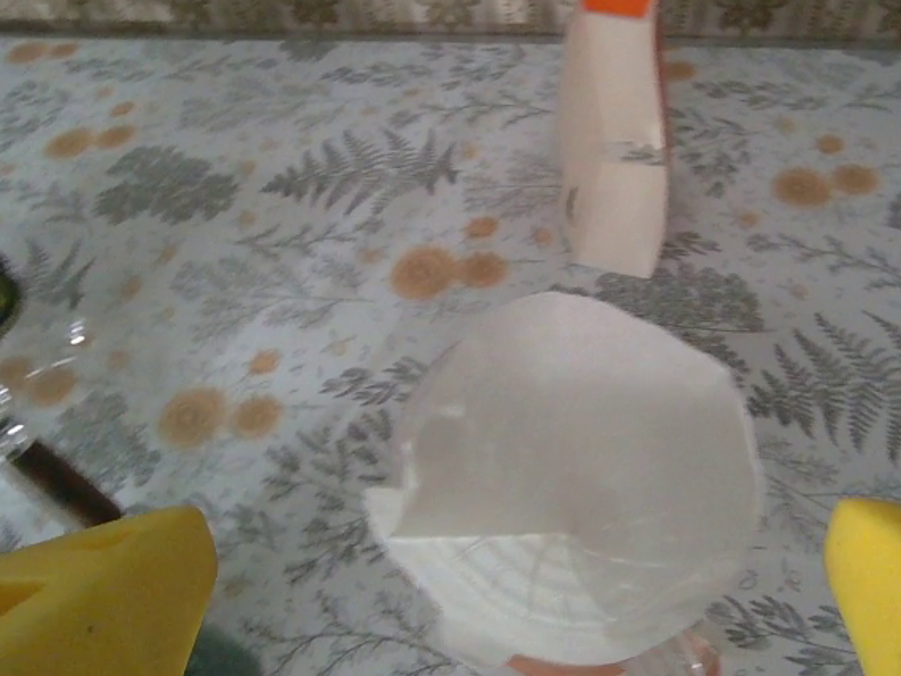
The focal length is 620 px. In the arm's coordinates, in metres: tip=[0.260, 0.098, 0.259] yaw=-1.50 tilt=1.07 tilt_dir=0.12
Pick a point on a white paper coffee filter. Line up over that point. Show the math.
White paper coffee filter: pixel (587, 459)
Spot straight below the gripper: (544, 621)
Gap right in the image: about 0.016 m
Gap up in the image: about 0.057 m
Image right, in the arm's axes = (cos(yaw), sin(yaw)) = (cos(-1.50), sin(-1.50)) = (0.071, -0.997)
Image up, in the arm's axes = (-sin(yaw), cos(yaw)) = (0.997, 0.071)
Move = gap right * image right + gap up * image up = 0.016 * (0.071, -0.997) + 0.057 * (0.997, 0.071) = (0.058, -0.012) m
Target = tip + move = (0.260, 0.098) + (0.058, -0.012) = (0.318, 0.086) m
Length of the move = sqrt(0.058^2 + (-0.012)^2) = 0.059 m
Lined up to begin with (within 0.02 m)? 0.059 >= 0.02, so no
